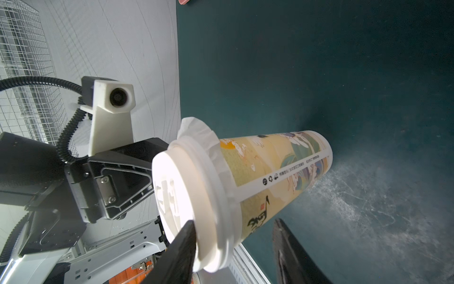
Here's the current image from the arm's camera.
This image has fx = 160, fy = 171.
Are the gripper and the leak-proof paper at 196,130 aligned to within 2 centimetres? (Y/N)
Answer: N
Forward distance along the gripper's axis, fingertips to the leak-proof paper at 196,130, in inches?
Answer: 1.4
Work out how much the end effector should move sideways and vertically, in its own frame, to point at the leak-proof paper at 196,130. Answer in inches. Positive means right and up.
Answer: (-0.9, 1.8)
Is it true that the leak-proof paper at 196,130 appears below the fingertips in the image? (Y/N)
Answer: N
